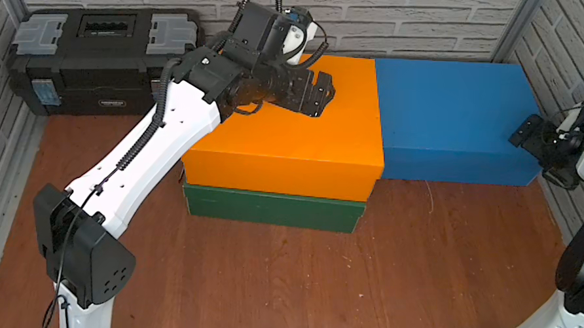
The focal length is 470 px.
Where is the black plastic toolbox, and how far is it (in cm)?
(59, 61), 99.0 cm
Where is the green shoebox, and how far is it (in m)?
(210, 201), 0.896 m
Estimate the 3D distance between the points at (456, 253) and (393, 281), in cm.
14.6
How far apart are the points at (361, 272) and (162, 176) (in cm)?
53.7
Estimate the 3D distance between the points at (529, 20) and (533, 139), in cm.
41.0
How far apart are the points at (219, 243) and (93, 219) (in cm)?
49.6
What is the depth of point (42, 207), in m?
0.480
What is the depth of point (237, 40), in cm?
59.6
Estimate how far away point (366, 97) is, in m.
0.843
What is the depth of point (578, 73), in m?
0.960
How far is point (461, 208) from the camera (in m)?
0.978
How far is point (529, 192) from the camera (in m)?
1.010
